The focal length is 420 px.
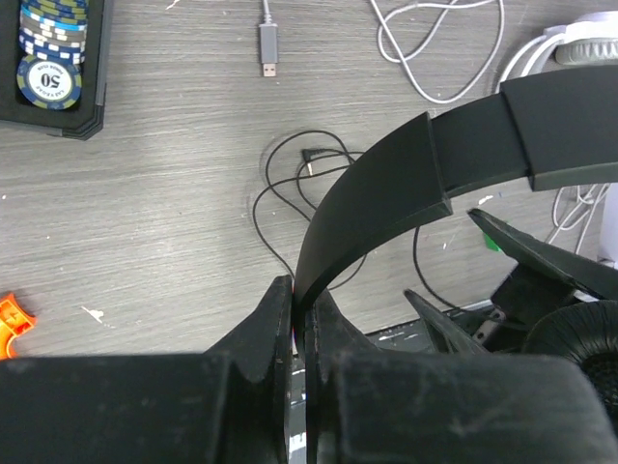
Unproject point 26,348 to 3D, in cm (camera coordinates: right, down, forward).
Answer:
(-25.4, 10.5, 36.8)

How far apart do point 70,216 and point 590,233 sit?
777 mm

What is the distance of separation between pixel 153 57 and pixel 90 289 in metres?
0.216

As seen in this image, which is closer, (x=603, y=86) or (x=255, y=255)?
(x=603, y=86)

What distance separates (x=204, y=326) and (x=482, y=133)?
1.320ft

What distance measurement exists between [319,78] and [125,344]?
0.332 metres

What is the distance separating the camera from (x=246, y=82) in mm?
403

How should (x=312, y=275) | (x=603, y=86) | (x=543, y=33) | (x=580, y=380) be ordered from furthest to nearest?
1. (x=543, y=33)
2. (x=312, y=275)
3. (x=603, y=86)
4. (x=580, y=380)

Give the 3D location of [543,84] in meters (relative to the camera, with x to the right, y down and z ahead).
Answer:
(0.045, -0.029, 0.081)

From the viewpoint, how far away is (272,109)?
0.419m

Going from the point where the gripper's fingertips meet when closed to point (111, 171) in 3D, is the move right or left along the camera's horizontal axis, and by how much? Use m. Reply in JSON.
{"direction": "left", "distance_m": 0.171}

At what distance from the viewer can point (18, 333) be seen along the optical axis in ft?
1.136

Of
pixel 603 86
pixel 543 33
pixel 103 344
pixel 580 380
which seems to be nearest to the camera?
pixel 580 380

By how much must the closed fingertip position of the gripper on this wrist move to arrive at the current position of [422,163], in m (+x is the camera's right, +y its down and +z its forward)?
(0.027, -0.033, -0.065)

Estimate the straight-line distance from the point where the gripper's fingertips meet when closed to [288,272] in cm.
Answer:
32.1

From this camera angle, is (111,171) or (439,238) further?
(439,238)

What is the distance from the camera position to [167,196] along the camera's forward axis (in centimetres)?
39.3

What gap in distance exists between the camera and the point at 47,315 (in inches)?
14.56

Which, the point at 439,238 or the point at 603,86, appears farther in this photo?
the point at 439,238

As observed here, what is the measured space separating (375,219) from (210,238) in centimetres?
35.2

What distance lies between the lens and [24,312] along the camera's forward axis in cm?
34.9

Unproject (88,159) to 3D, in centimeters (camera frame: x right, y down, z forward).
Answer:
(-19.1, -6.3, 35.7)

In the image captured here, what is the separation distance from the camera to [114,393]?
0.031 metres

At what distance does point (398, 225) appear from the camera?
0.274 ft

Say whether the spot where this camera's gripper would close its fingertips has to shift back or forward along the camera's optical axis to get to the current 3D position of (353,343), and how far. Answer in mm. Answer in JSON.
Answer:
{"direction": "back", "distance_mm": 65}

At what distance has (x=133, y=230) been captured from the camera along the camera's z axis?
1.268 feet

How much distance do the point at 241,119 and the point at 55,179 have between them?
174 millimetres
